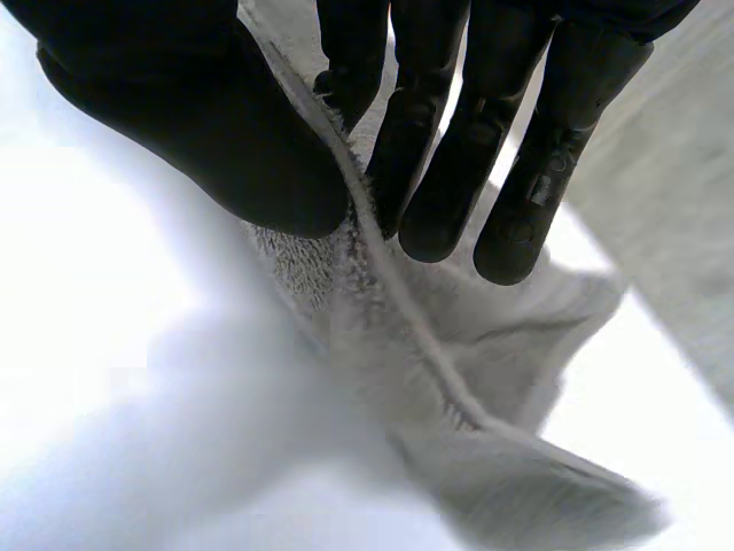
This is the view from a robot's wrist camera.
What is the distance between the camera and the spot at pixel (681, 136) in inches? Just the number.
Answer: 19.0
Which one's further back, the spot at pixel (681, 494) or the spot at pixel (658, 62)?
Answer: spot at pixel (658, 62)
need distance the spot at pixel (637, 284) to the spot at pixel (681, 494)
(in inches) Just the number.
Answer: 9.2
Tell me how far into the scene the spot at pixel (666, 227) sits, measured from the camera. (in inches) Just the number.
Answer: 19.6
